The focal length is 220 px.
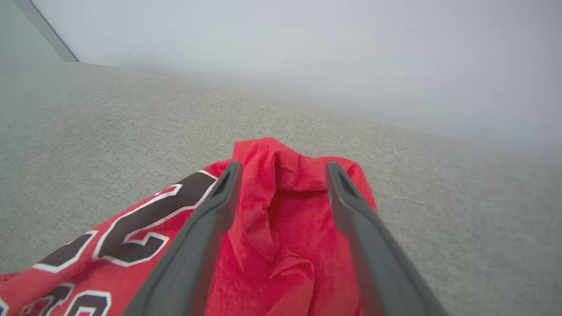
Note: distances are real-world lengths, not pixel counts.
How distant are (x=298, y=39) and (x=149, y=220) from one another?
12.35 inches

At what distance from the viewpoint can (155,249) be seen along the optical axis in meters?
0.145

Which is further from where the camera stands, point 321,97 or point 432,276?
point 321,97

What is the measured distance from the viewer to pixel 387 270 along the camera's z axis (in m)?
0.061

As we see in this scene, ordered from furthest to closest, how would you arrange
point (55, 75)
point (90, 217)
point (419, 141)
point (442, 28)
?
point (55, 75), point (442, 28), point (419, 141), point (90, 217)

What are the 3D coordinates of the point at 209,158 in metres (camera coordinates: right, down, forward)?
(-0.066, 0.003, 0.201)

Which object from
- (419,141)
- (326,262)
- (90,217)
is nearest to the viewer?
(326,262)

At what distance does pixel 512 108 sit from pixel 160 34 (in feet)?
1.991

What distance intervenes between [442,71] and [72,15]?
0.748m

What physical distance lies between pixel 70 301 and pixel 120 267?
3.1 cm

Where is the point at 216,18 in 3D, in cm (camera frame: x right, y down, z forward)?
(-10.4, -22.7, 35.0)

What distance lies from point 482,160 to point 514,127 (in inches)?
7.97

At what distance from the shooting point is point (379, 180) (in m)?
0.184

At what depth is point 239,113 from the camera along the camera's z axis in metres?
0.249

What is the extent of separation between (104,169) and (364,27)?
0.346 metres

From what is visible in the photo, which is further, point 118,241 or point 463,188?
point 463,188

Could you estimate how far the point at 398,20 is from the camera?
0.874 ft

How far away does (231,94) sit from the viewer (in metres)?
0.277

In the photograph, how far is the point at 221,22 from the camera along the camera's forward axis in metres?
0.353

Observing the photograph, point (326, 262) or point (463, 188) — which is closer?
point (326, 262)

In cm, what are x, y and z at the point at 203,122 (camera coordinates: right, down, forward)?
(-8.4, -3.7, 23.6)

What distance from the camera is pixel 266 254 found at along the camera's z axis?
130 millimetres

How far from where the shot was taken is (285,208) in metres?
0.162
